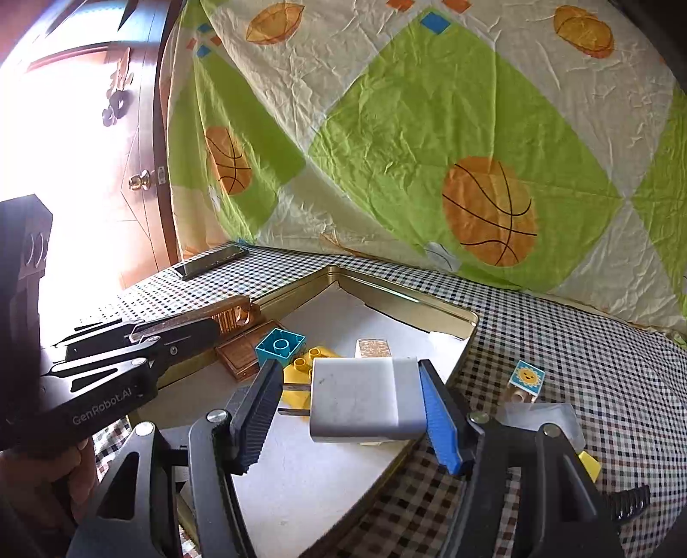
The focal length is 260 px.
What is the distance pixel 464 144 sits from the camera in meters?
0.298

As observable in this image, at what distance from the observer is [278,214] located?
1.613 feet

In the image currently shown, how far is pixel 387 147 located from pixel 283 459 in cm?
40.3

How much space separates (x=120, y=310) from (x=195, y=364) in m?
0.269

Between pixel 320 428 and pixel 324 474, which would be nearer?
pixel 320 428

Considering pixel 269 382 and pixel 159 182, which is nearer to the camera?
pixel 269 382

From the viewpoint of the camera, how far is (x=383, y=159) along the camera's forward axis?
1.180 feet

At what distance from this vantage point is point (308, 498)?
131 mm

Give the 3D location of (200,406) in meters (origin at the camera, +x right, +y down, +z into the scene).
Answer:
(-0.125, 0.095, 0.186)

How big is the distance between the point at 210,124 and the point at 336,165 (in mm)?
330

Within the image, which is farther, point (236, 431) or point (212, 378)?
point (212, 378)

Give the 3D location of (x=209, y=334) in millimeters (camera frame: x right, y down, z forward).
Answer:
(-85, 24, 148)

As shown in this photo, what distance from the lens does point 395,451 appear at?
0.165m

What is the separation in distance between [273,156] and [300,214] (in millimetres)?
131

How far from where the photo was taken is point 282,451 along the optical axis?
162 millimetres

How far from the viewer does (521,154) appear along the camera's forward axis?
26.8 cm

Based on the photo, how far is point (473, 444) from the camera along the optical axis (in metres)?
0.063

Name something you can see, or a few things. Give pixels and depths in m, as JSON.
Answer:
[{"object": "white plug adapter", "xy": [364, 399], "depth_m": 0.100}, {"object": "sun-picture block", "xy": [527, 377], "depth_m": 0.185}, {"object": "teal brick", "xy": [280, 345], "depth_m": 0.214}]
